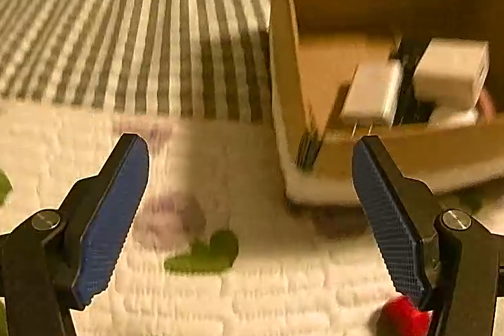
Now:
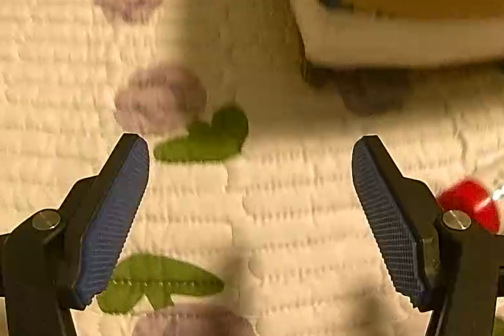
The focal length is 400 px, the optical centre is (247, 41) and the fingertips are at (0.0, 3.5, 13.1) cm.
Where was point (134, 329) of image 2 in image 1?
out of view
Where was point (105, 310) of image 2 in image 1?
out of view
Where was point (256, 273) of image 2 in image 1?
out of view
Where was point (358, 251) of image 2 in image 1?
out of view
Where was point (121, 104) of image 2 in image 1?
[138, 224]
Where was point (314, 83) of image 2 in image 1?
[292, 211]
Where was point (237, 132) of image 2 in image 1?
[229, 251]
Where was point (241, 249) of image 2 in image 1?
out of view
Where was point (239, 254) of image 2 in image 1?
out of view
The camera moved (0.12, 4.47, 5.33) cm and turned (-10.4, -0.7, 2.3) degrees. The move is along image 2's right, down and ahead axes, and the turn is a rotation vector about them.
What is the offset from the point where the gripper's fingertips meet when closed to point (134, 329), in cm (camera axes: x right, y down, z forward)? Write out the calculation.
Same point in image 1: out of view, so can't triangulate
Estimated depth ≈ 13.0 cm
Right of the camera ≈ -4.7 cm
Down from the camera ≈ 12.1 cm
Offset = (right, down, depth) − fingertips = (-4.7, 12.1, 13.0) − (0.0, 3.5, 13.1) = (-4.7, 8.6, -0.1) cm
Would closing now pinch that exact spot? no
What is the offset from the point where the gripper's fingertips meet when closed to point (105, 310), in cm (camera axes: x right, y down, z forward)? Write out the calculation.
Same point in image 1: out of view, so can't triangulate
Estimated depth ≈ 13.4 cm
Right of the camera ≈ -6.1 cm
Down from the camera ≈ 11.5 cm
Offset = (right, down, depth) − fingertips = (-6.1, 11.5, 13.4) − (0.0, 3.5, 13.1) = (-6.1, 8.0, 0.3) cm
Would closing now pinch that exact spot? no
